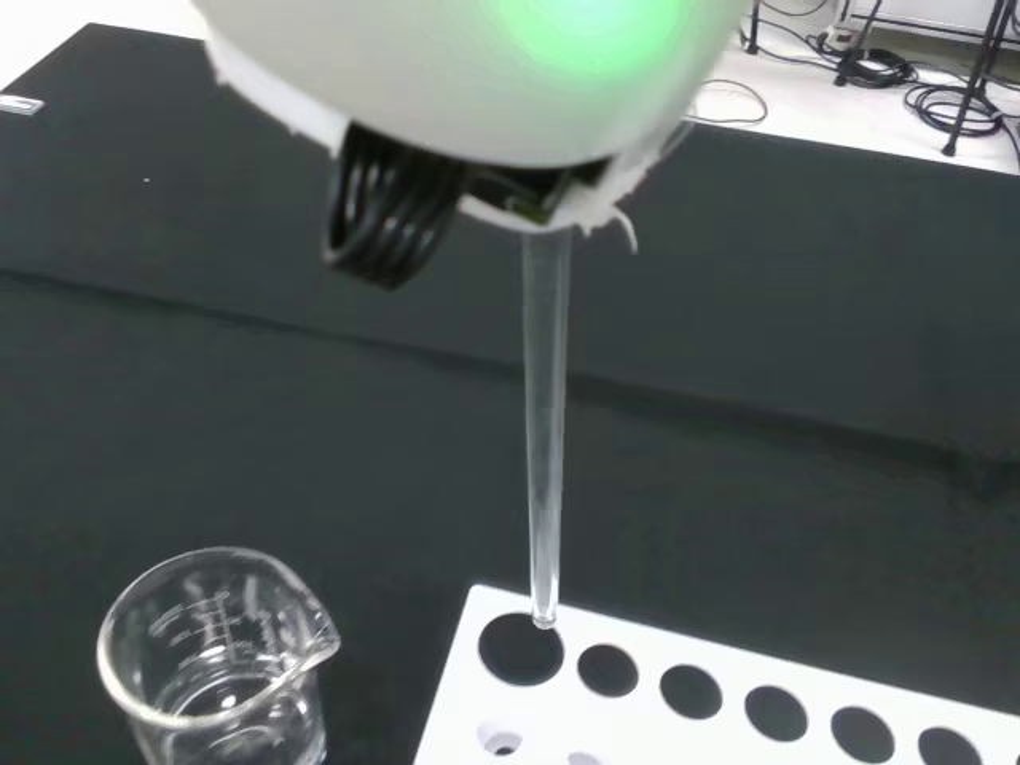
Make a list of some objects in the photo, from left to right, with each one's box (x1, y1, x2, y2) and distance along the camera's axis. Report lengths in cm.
- clear glass beaker: [97, 548, 339, 765], 37.9 cm
- black tripod stand: [942, 0, 1017, 156], 227.9 cm

